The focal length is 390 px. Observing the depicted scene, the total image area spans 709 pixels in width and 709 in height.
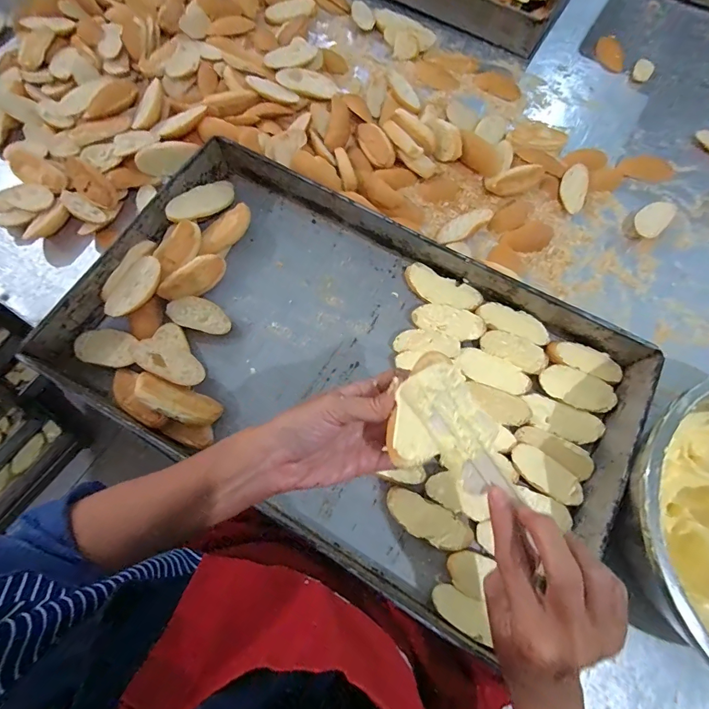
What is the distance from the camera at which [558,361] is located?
1.538 ft

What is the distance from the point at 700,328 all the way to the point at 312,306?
1.660 ft

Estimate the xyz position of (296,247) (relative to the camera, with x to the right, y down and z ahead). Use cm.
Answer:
(-8.1, -14.9, 53.8)

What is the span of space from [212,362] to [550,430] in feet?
1.35

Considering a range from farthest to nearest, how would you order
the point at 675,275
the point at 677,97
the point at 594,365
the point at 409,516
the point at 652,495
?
the point at 677,97, the point at 675,275, the point at 594,365, the point at 409,516, the point at 652,495

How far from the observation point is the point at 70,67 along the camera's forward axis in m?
0.59

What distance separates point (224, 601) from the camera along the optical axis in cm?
23.8

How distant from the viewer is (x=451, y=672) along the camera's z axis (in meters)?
0.38

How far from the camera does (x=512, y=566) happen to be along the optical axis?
0.819 ft

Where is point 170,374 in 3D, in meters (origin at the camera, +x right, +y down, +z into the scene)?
(-0.207, 0.022, 0.438)

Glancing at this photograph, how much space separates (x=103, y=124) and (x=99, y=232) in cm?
15.9

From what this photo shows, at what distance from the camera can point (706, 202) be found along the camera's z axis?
0.57 m

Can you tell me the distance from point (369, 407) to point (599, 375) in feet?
1.12

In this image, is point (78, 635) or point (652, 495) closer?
point (78, 635)

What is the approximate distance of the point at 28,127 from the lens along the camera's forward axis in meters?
0.56

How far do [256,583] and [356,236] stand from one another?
0.43 meters

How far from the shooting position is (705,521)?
399 mm

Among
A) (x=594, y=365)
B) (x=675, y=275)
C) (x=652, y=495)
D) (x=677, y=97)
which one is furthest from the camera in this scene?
(x=677, y=97)

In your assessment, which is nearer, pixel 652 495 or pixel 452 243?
pixel 652 495

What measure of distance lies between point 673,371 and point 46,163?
34.32 inches

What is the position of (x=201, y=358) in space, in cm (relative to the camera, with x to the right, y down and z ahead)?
(-19.0, 0.6, 48.3)

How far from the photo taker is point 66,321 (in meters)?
0.45

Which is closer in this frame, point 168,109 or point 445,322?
point 445,322
